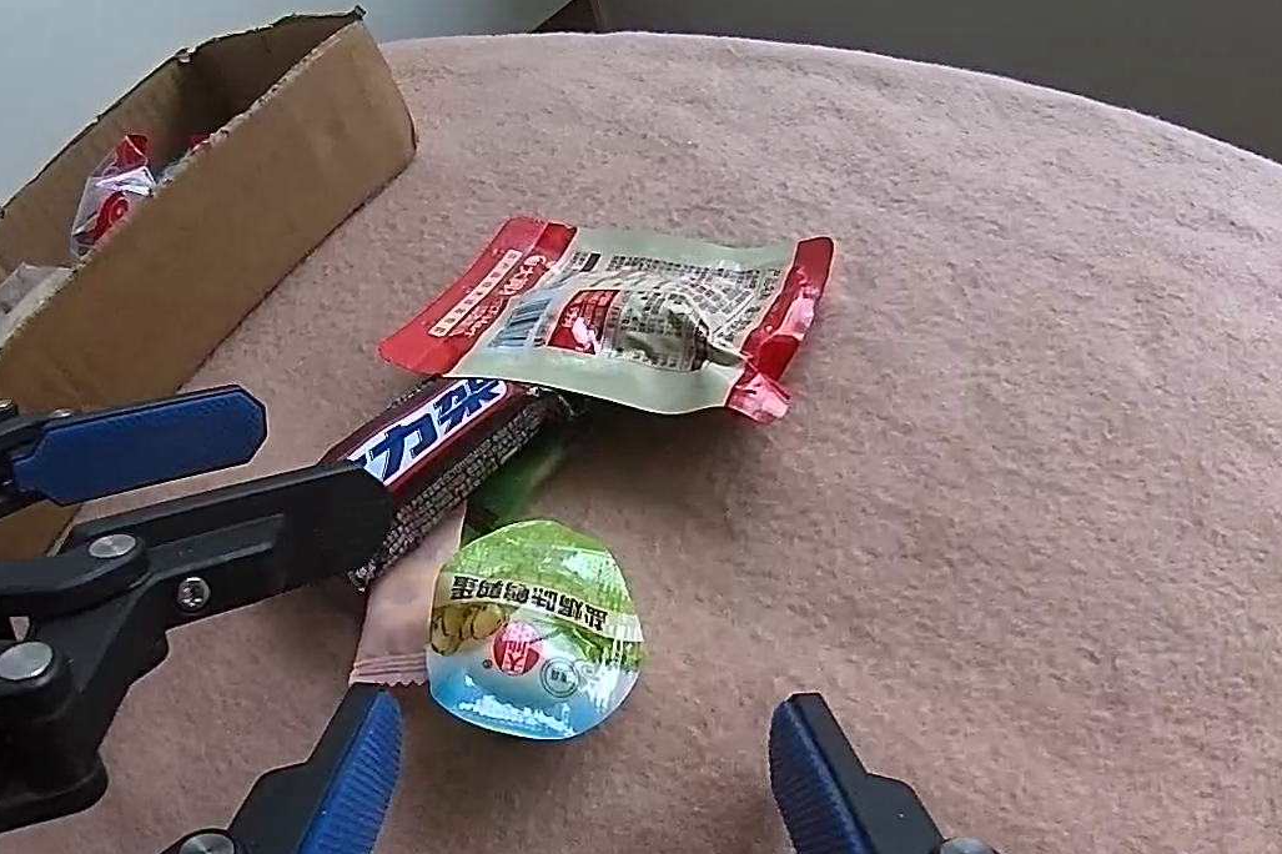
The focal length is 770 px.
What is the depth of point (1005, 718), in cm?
11.9
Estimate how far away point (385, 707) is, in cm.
11.2
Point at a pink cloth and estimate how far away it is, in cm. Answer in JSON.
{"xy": [1151, 515], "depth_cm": 12.8}
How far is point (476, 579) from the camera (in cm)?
14.0
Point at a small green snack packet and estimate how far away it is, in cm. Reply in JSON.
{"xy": [534, 639], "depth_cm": 13.1}
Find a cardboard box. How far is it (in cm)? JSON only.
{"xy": [298, 104], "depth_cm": 21.6}
